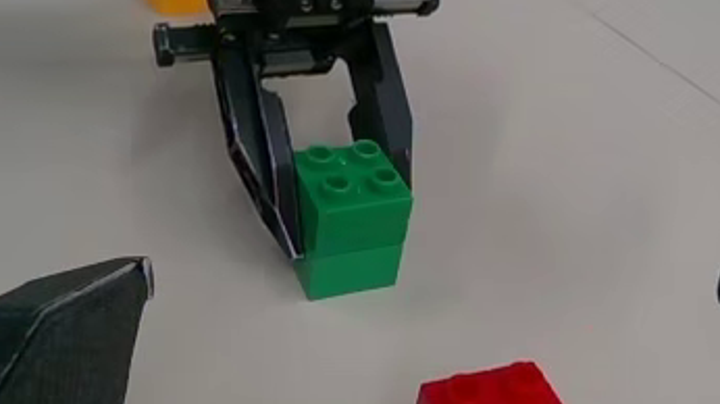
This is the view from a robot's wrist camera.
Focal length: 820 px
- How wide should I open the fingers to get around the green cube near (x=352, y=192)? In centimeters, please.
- 3.4 centimeters
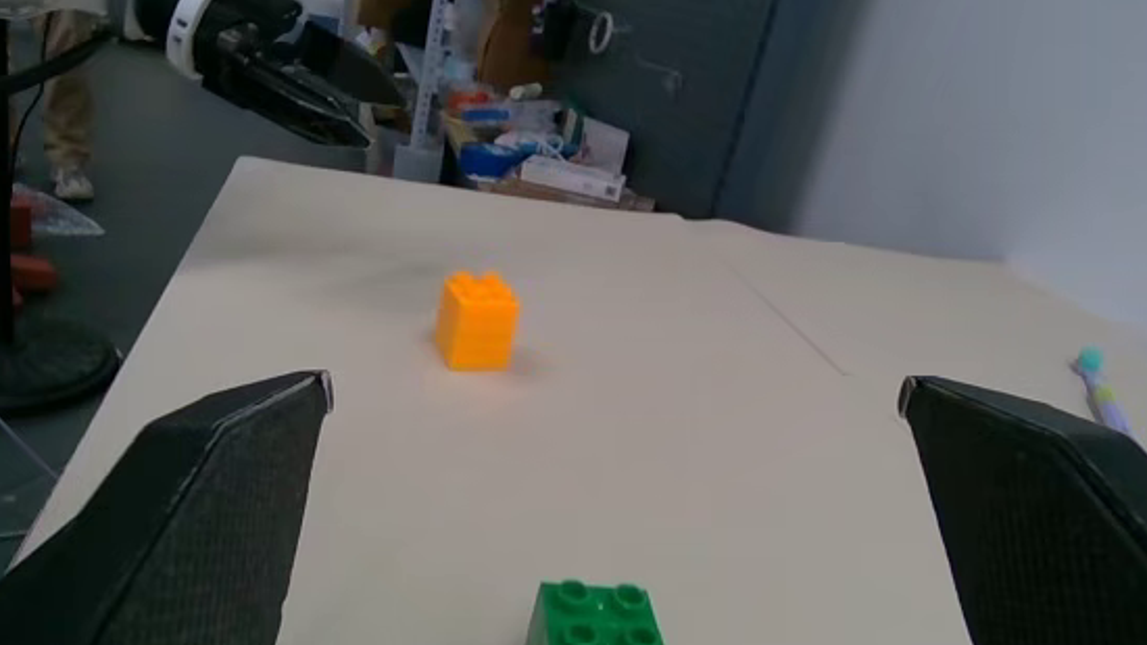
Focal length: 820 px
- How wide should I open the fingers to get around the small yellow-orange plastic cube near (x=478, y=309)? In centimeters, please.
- 4.0 centimeters
